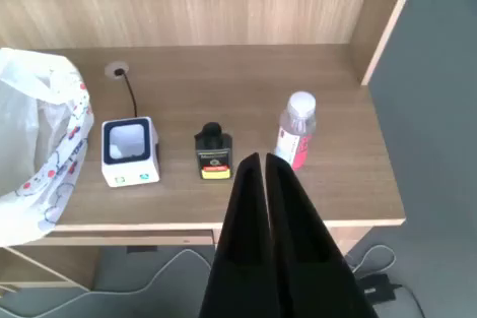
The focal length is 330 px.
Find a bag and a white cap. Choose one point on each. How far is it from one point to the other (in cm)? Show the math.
Bag: pixel (7, 145), depth: about 64.7 cm
White cap: pixel (300, 106), depth: about 46.1 cm
Difference across the image: about 53.8 cm
Depth difference = 64.7 - 46.1 = 18.6 cm
Straight-line distance = sqrt(difference across the image^2 + depth difference^2) = sqrt(53.8^2 + 18.6^2) = 56.9 cm
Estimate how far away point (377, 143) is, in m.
0.657
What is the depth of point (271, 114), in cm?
68.7
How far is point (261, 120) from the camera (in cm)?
67.9
